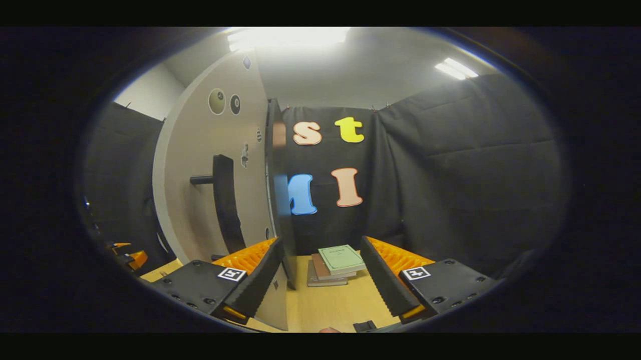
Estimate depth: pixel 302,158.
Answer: Approximately 94.6 centimeters
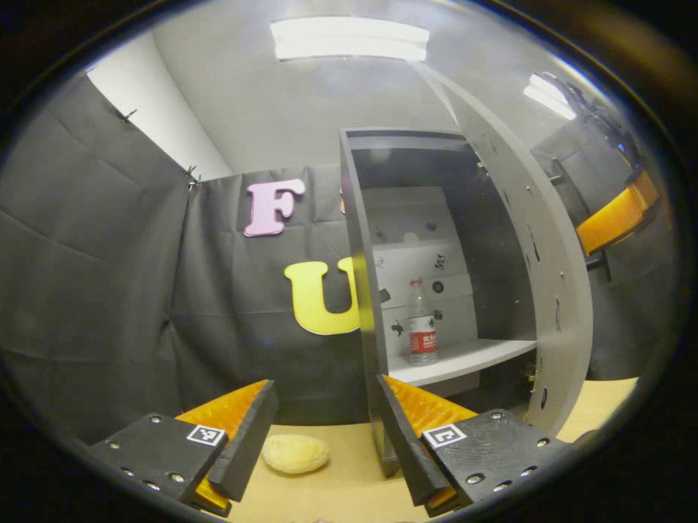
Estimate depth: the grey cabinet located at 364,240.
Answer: Approximately 41.7 centimeters
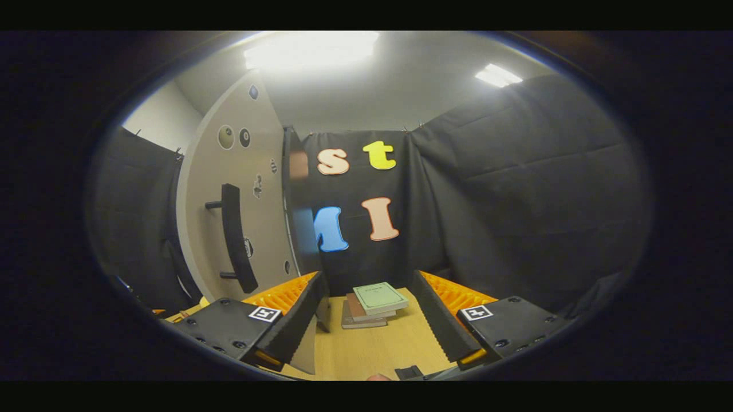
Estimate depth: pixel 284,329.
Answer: Approximately 6.7 centimeters
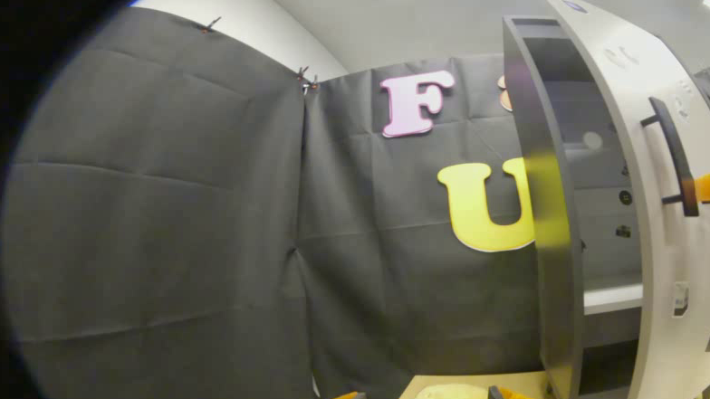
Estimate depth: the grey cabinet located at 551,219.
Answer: Approximately 42.4 centimeters
